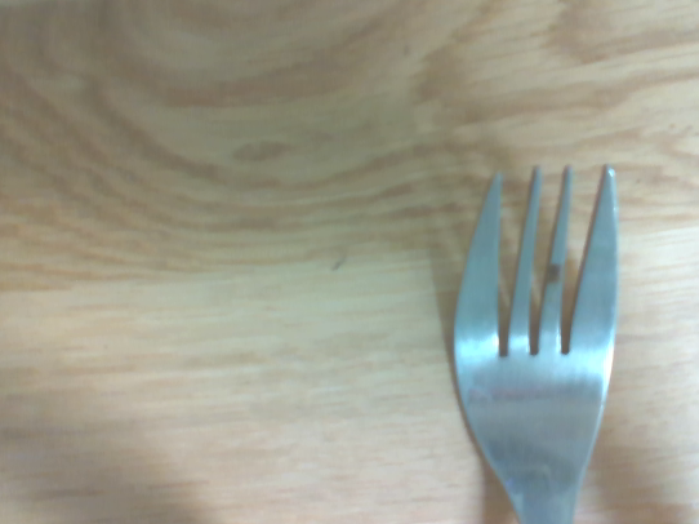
Operator: what's the real distance the spot at (570,245) to the spot at (561,119)
Robot: 24 mm
Operator: Judge whether the spot at (593,471) lies more than 70 mm away from the camera.
Robot: Yep
Operator: In this picture, how far from the camera is the spot at (561,119)?
Robot: 149 mm
Operator: Range to the spot at (139,49)?
Robot: 145 mm
Operator: Camera-to-spot at (414,18) range?
Robot: 146 mm
Operator: Can you tell how far the spot at (544,423) is from the camera?
Robot: 148 mm
